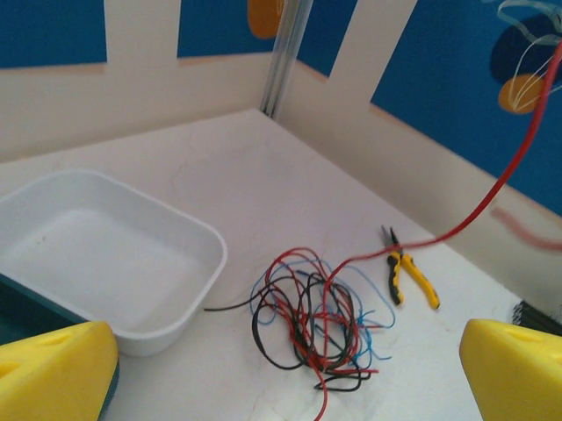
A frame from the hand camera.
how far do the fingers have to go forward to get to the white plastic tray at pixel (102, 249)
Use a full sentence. The forward distance from the fingertips along the gripper's pointing direction to the white plastic tray at pixel (102, 249) is 29.1 cm.
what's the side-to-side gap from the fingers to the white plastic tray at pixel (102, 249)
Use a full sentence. The lateral offset of the white plastic tray at pixel (102, 249) from the gripper fingertips is 22.5 cm to the left.
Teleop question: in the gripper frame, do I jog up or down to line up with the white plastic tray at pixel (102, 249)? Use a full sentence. In the gripper's own frame, the vertical direction toward the white plastic tray at pixel (102, 249) is down.
